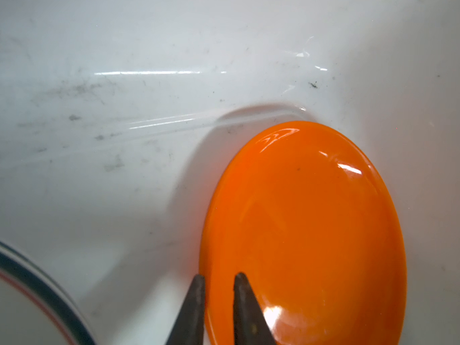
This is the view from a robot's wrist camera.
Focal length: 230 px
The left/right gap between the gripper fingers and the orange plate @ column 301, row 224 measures 5.1 cm to the right.
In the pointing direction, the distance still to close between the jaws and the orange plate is 4.1 cm.
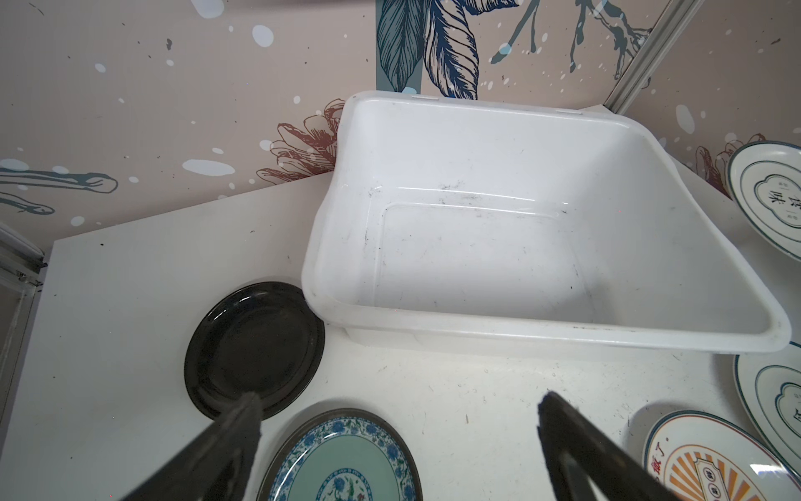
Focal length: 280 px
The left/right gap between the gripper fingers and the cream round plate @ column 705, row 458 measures 33.9 cm to the right.
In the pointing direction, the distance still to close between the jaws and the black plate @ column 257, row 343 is 19.1 cm.
